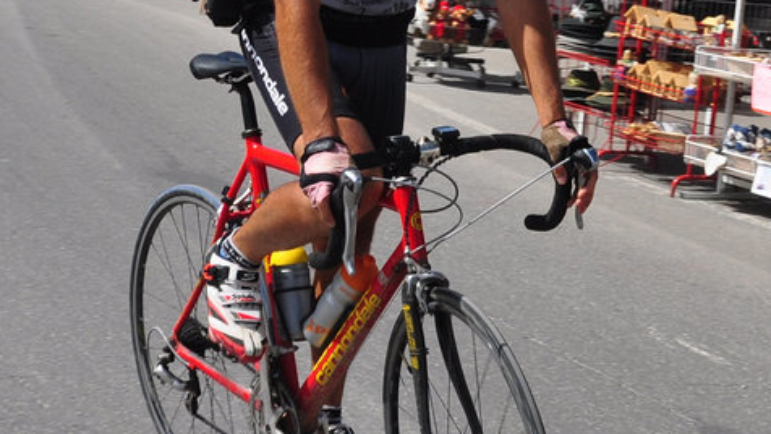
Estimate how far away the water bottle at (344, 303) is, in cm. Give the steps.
Opposite edges: (370, 255), (307, 341)
Actual size ~ 25.9 cm
Size in the image = sqrt((370 - 307)**2 + (341 - 255)**2) = 107 px
Focal length ~ 1490 px
Depth = focal length * actual size / size in the image = 1490 * 25.9 / 107 = 360.7 cm
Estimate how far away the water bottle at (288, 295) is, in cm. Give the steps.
Opposite edges: (284, 250), (302, 341)
Actual size ~ 23.3 cm
Size in the image = sqrt((302 - 284)**2 + (341 - 250)**2) = 93 px
Depth = focal length * actual size / size in the image = 1490 * 23.3 / 93 = 373.3 cm
